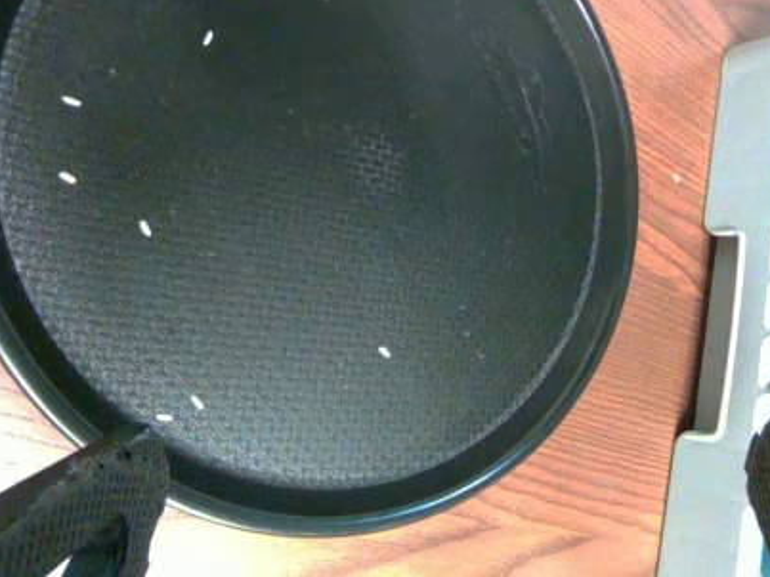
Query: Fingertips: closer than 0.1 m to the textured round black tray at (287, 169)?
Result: No.
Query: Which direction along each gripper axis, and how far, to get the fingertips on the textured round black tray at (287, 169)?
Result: Left: 0.083 m, down: 0.031 m and forward: 0.213 m.
